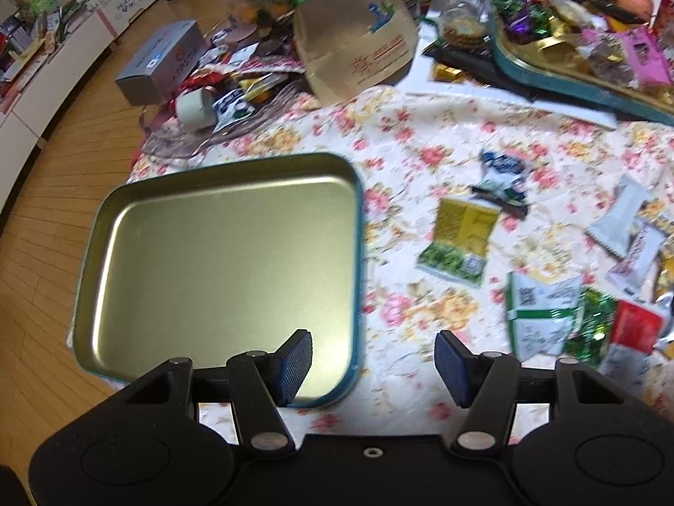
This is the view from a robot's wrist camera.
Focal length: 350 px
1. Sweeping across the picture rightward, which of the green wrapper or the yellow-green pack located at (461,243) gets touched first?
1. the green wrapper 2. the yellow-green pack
2.
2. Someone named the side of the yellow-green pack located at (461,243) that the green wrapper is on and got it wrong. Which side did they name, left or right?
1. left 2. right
1.
